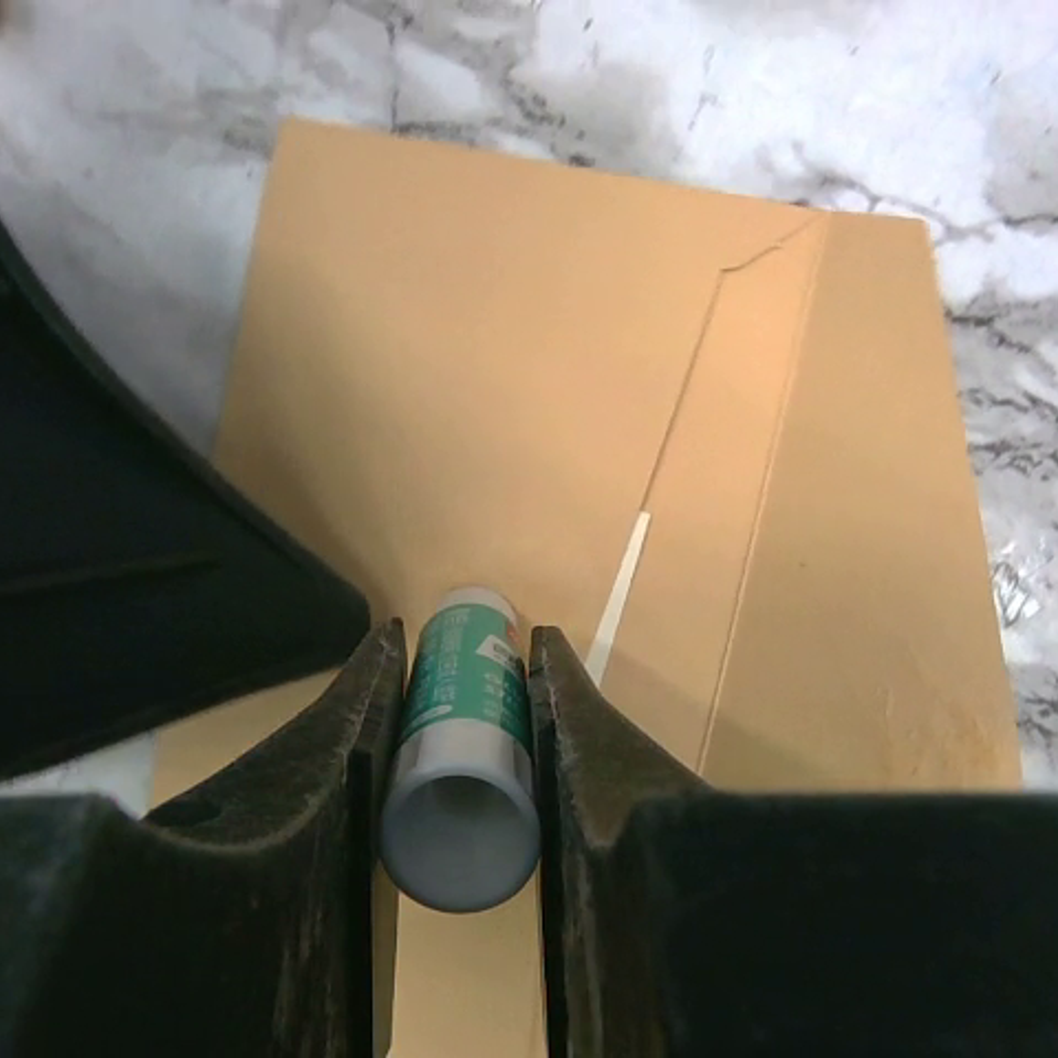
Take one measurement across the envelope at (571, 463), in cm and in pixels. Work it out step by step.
True size ~ 15.1 cm
Edges: (225, 407), (980, 530)
Apparent size = sqrt((980 - 225)**2 + (530 - 407)**2) = 765 px
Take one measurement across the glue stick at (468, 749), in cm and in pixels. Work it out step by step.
True size ~ 1.7 cm
Edges: (397, 749), (527, 749)
Apparent size = 527 - 397 = 130 px
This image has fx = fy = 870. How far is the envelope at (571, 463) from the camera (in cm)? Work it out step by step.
Depth = focal length * true size / apparent size = 870 * 15.1 / 765 = 17.2 cm
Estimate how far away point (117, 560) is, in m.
0.126
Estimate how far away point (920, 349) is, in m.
0.163
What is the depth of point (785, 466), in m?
0.166
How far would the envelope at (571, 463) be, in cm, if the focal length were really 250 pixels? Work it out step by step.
Depth = focal length * true size / apparent size = 250 * 15.1 / 765 = 4.9 cm
